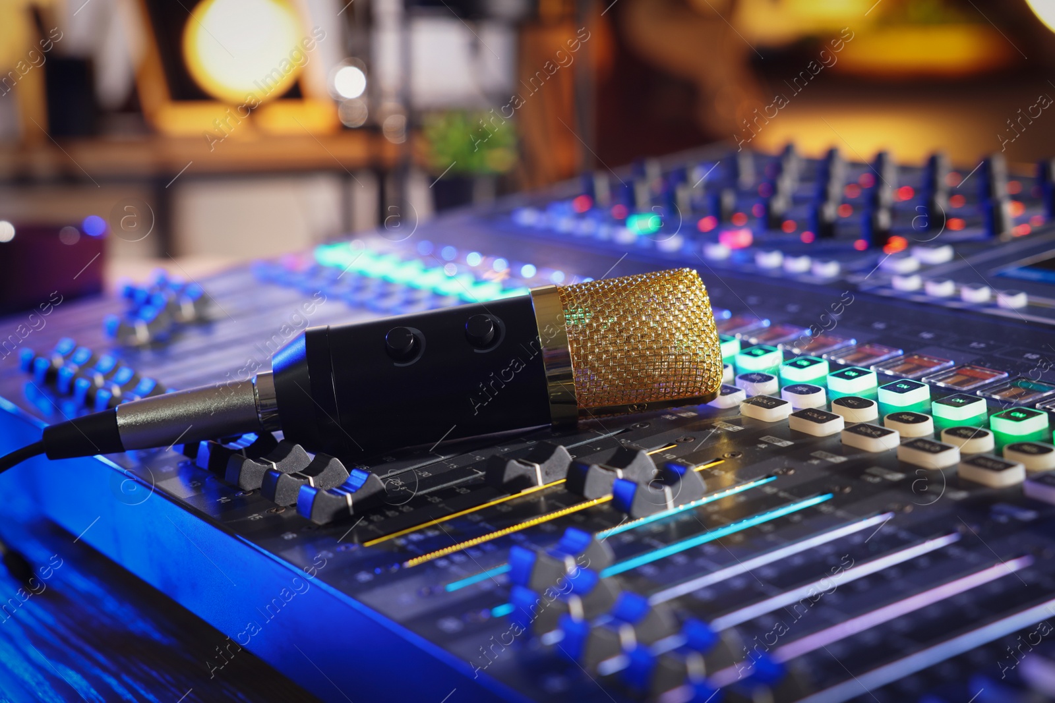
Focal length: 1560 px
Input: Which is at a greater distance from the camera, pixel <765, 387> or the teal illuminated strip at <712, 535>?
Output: Pixel <765, 387>
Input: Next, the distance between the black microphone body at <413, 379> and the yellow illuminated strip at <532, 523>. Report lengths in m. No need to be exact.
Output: Approx. 0.08 m
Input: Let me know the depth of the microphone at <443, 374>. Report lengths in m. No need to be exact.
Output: Approx. 0.54 m
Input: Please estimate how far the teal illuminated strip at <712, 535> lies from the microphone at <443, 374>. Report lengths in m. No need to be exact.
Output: Approx. 0.12 m
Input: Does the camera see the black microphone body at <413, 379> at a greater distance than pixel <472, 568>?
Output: Yes
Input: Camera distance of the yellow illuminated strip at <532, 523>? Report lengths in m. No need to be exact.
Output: Approx. 0.49 m
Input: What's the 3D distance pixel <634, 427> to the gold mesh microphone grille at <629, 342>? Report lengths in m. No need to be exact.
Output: Approx. 0.04 m
